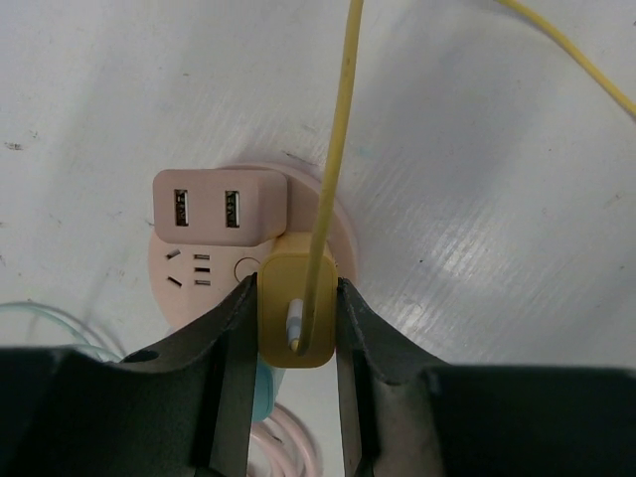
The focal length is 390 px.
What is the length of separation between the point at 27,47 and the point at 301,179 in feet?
0.49

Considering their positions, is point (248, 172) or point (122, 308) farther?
point (122, 308)

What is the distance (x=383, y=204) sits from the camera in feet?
0.62

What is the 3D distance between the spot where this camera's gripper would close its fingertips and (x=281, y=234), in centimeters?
2.5

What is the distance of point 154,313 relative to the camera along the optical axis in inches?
8.38

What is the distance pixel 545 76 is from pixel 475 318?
0.12 meters

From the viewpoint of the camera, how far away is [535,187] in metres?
0.18

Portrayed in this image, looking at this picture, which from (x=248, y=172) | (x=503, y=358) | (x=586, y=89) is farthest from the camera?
(x=503, y=358)

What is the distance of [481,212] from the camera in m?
0.18

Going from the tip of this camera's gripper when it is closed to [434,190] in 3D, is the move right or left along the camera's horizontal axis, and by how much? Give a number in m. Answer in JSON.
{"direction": "right", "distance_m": 0.062}

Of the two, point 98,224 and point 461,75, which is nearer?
point 461,75

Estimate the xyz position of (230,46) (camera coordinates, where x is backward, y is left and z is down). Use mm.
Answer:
(-178, 40, -90)

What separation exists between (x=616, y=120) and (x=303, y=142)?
0.14 meters

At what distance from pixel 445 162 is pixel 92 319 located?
0.21 metres

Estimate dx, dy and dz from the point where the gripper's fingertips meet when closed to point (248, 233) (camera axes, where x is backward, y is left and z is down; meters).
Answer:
(0.013, 0.018, -0.020)

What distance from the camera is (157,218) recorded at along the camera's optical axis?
0.14 m

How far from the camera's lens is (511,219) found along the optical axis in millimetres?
185

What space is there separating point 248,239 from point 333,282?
33 millimetres

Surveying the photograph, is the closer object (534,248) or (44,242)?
(534,248)

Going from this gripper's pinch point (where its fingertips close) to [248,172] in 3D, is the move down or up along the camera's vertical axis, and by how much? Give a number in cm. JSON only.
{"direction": "up", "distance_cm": 4.1}

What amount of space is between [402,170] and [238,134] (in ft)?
0.27

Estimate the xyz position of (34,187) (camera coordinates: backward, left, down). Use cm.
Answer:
(-20.2, 14.9, -2.8)

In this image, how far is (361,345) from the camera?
0.09 m

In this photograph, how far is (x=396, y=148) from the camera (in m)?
0.18

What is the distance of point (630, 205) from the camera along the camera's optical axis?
17.9 cm

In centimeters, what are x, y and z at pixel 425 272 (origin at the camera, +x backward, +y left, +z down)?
(-19.4, -5.5, 1.6)

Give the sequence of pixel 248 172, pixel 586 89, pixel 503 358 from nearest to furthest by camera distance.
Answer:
1. pixel 248 172
2. pixel 586 89
3. pixel 503 358
